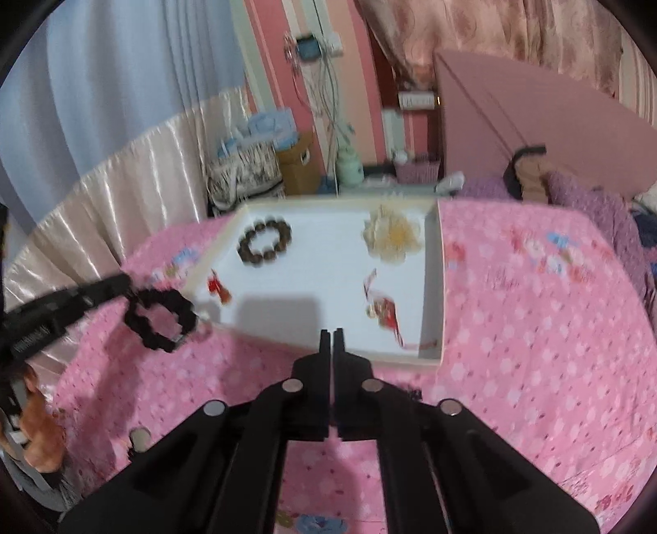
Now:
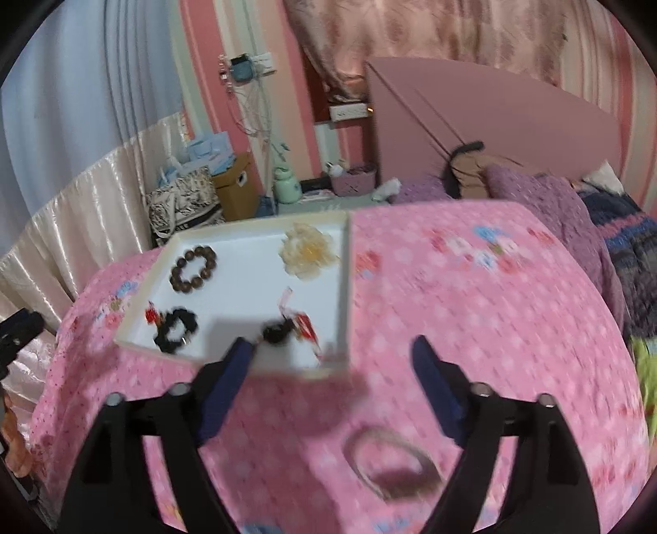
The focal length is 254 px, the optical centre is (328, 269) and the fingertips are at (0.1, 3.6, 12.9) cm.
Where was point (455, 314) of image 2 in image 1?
[531, 315]
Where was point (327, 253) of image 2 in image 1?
[413, 239]
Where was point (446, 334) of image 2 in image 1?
[523, 333]
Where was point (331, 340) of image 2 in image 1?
[417, 327]
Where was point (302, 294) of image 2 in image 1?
[387, 277]
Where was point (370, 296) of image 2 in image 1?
[455, 288]
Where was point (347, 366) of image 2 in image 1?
[440, 355]
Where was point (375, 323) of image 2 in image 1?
[459, 314]
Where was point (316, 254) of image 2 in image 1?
[402, 238]
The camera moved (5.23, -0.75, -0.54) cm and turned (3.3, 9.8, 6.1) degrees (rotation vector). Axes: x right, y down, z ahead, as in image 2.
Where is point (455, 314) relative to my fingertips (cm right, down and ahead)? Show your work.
In image 1: (531, 315)
Lens distortion: too large to triangulate
Depth by eye ≈ 24.6 cm
Right of the camera ≈ 13.6 cm
Down from the camera ≈ 4.8 cm
From the fingertips = (right, down, depth) − fingertips = (13.6, 4.8, 24.6) − (0.1, 3.6, 12.9) = (13.5, 1.2, 11.7) cm
Between the fingers? no
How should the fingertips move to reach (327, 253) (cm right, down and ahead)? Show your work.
In image 1: (413, 239)
Lens distortion: too large to triangulate
Depth by eye ≈ 33.1 cm
Right of the camera = (x − centre x) × depth / focal length = (327 − 328) × 33.1 / 254 = -0.1 cm
Down from the camera = (y − centre y) × depth / focal length = (253 − 269) × 33.1 / 254 = -2.1 cm
From the fingertips = (right, down, depth) − fingertips = (-0.1, -2.1, 33.1) − (0.1, 3.6, 12.9) = (-0.2, -5.7, 20.2) cm
Between the fingers? no
